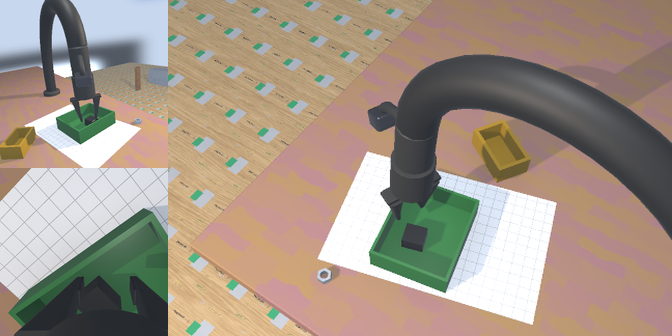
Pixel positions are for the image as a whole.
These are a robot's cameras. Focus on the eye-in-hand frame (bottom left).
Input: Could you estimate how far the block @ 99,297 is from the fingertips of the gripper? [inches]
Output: 1 inch.
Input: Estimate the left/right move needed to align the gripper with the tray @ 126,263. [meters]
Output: 0.02 meters to the right.
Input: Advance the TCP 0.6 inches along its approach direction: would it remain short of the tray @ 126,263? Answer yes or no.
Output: Yes.
